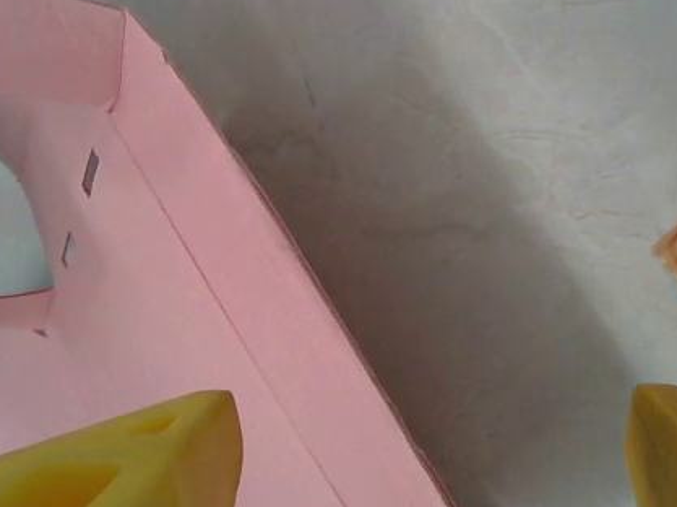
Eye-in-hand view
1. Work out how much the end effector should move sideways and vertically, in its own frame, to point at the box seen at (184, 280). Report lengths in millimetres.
64 left / 24 down
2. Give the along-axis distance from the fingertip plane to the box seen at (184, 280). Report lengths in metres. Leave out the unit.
0.071
